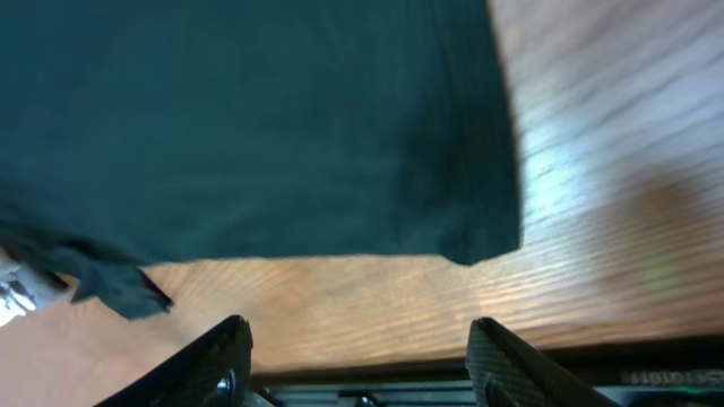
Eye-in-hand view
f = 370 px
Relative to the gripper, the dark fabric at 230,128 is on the left.
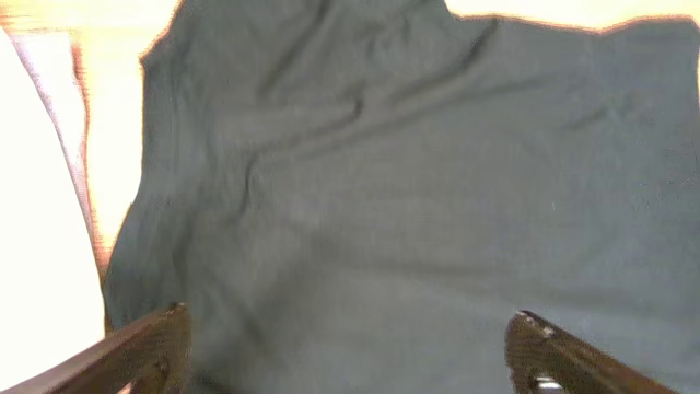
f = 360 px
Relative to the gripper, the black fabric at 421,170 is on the right.
